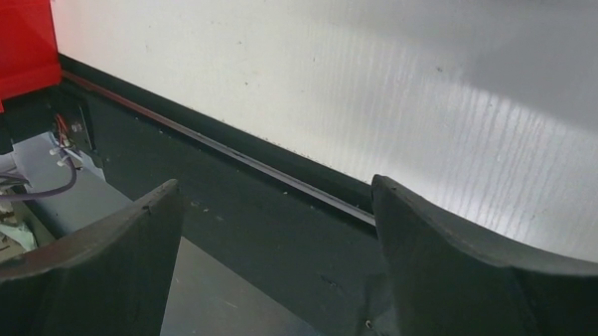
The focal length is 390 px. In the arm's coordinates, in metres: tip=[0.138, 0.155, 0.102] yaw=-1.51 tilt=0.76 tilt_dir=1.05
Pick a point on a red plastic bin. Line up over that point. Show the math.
Red plastic bin: at (9, 44)
Going straight down, the gripper lands at: (385, 105)
Offset right in the picture ≈ -0.397 m
Offset up in the picture ≈ -0.018 m, after correcting for the viewing angle (in raw pixels, the point is above the landing spot)
Picture right, in the arm's axes = (cos(yaw), sin(yaw)) = (cos(-1.51), sin(-1.51)) = (0.061, -0.998)
Picture up, in the arm's axes = (-sin(yaw), cos(yaw)) = (0.998, 0.061)
Move = offset right · picture right + offset up · picture up = -0.397 · (0.061, -0.998) + (-0.018) · (0.998, 0.061) = (-0.042, 0.395) m
New position = tip + move = (0.138, 0.155) + (-0.042, 0.395) = (0.096, 0.550) m
Distance to move = √((-0.042)² + 0.395²) = 0.397 m
Lined up before the move (within 0.02 m)? 0.397 ≥ 0.02, so no
